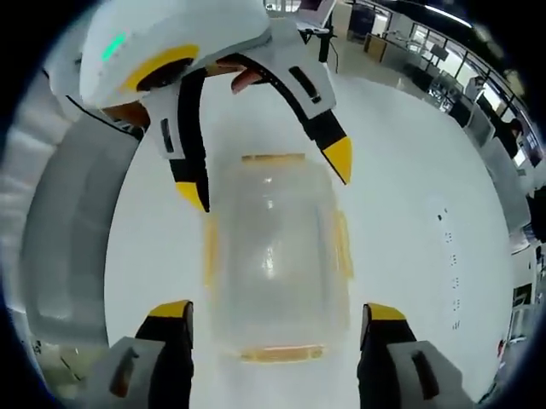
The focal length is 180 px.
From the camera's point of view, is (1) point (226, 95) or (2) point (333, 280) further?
(1) point (226, 95)

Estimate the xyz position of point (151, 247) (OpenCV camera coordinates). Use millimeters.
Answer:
(-173, 43, 209)

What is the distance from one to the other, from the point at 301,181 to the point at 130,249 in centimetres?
27.9

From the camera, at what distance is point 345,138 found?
0.344ft

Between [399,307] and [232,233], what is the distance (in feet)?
0.81

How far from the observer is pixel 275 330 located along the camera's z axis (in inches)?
6.89

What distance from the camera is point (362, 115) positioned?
0.32 m

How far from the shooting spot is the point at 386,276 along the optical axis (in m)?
0.20

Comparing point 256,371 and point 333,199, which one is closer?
point 256,371

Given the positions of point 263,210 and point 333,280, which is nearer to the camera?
point 333,280

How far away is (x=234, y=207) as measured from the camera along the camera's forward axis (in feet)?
0.76

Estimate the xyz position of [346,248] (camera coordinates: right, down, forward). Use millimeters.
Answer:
(91, 39, 210)

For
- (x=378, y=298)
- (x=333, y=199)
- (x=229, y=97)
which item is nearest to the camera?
(x=378, y=298)

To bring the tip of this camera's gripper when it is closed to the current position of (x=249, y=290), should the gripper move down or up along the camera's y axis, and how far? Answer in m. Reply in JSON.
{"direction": "down", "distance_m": 0.028}

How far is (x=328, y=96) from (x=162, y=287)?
26.3 centimetres

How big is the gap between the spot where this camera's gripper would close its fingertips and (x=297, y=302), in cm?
7.4

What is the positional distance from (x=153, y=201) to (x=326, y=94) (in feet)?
0.90

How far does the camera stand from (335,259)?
0.20 m

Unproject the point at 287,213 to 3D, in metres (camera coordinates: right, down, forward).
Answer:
(0.018, -0.005, 0.228)

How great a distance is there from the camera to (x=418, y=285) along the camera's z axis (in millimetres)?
186

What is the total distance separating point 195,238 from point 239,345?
5.68 inches

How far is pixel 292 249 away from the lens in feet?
0.69

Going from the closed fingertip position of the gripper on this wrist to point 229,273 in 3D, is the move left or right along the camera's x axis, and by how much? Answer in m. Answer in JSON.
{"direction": "left", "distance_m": 0.063}

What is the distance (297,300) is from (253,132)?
266 millimetres

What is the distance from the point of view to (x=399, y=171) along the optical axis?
259mm

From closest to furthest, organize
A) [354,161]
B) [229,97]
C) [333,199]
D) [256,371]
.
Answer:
[256,371] → [333,199] → [354,161] → [229,97]

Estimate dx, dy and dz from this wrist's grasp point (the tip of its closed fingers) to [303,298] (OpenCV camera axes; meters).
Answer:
(0.022, 0.038, 0.061)
